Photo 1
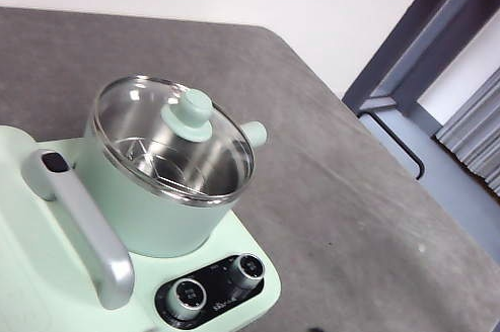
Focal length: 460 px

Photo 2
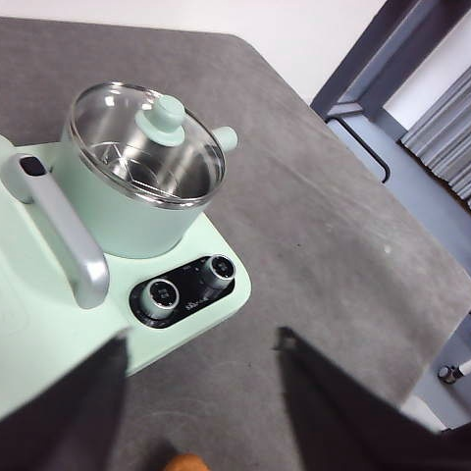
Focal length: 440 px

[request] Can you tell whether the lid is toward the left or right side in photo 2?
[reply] left
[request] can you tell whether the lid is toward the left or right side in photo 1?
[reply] left
